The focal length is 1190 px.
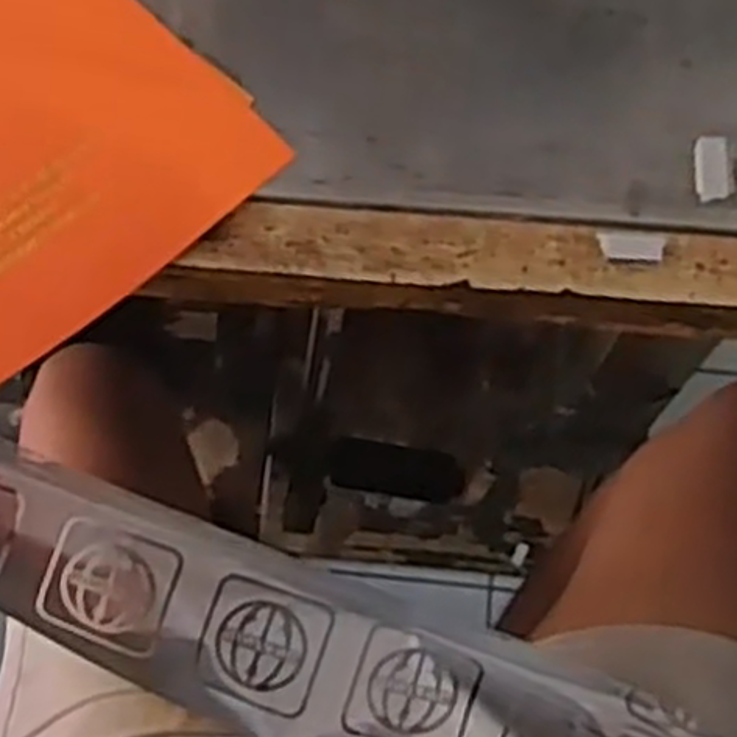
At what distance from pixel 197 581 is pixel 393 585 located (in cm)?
76.5

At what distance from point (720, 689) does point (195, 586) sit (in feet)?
0.97

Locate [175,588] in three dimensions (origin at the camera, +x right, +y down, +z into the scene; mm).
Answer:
(-108, 123, 655)

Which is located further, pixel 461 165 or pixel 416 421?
pixel 416 421

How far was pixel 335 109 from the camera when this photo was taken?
554 mm

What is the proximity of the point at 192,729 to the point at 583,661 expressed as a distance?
227 mm

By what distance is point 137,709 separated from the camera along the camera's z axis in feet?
2.11

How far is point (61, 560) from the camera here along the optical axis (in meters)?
0.64

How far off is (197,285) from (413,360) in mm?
904

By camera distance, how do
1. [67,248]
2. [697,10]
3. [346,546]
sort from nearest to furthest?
[67,248]
[697,10]
[346,546]

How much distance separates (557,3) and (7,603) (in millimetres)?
406

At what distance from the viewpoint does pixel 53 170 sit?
1.750ft

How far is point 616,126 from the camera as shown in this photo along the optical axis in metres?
0.56

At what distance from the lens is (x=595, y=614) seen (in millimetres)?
759

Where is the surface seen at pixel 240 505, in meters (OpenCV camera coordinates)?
(-0.156, 0.167, 1.438)

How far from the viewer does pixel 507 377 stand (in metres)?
1.46

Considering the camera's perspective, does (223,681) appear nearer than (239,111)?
No

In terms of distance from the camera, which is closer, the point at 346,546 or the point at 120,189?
the point at 120,189

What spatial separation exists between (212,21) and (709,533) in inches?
16.68

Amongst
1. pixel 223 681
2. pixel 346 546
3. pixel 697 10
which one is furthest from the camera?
pixel 346 546

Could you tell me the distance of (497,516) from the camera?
4.695 feet

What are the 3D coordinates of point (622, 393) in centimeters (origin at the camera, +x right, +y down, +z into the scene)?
(27.1, 2.8, 130.4)

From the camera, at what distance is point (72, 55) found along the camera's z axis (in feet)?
1.82
